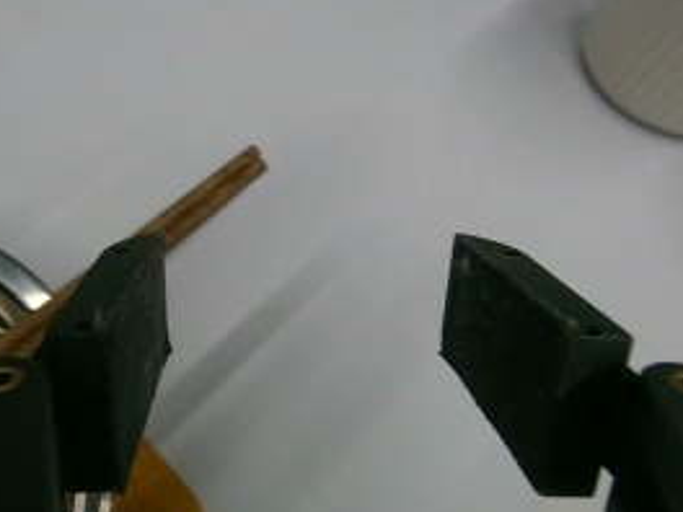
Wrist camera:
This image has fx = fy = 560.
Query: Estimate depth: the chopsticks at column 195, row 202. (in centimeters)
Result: 20.4 centimeters
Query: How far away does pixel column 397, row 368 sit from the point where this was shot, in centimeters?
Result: 19.7 centimeters
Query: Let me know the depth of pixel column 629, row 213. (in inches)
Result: 9.8 inches
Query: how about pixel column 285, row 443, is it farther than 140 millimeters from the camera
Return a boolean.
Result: True
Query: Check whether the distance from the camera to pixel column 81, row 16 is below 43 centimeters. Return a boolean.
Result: True
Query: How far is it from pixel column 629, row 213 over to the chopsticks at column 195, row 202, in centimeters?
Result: 17.7 centimeters
